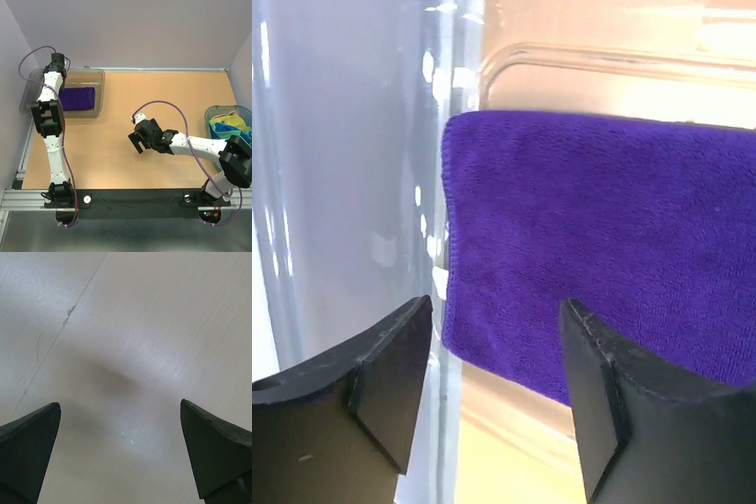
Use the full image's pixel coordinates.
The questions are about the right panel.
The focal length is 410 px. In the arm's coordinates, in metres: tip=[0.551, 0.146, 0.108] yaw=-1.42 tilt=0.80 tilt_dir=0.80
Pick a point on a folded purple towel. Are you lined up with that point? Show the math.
Folded purple towel: pixel (645, 242)
Spot straight below the gripper: (566, 262)
Offset right in the picture ≈ 0.037 m
Offset up in the picture ≈ 0.015 m
Picture right, in the arm's axes = (cos(yaw), sin(yaw)) = (cos(-1.42), sin(-1.42)) = (0.150, -0.989)
Picture up, in the arm's axes = (-sin(yaw), cos(yaw)) = (0.989, 0.150)
Move = offset right · picture right + offset up · picture up = 0.037 · (0.150, -0.989) + 0.015 · (0.989, 0.150) = (0.020, -0.034) m
Goal = tip + move = (0.551, 0.146) + (0.020, -0.034) = (0.571, 0.112) m
Distance to move = √(0.020² + (-0.034)²) = 0.039 m
Lined up (within 0.02 m)? 0.039 ≥ 0.02, so no
